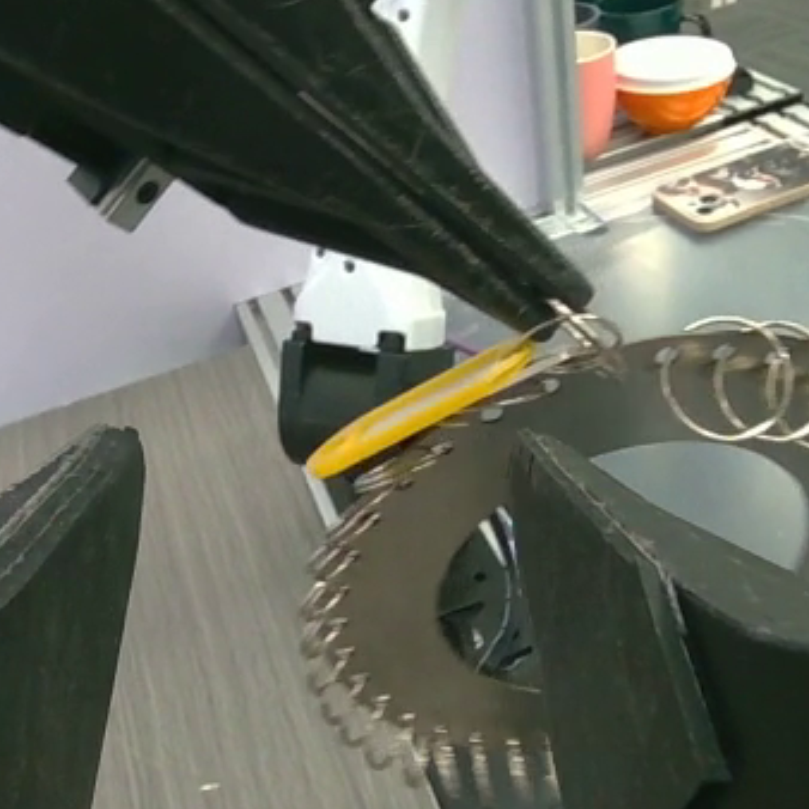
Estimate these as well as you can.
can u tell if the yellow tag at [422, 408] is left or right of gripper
right
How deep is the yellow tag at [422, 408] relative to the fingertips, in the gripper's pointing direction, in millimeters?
12 mm
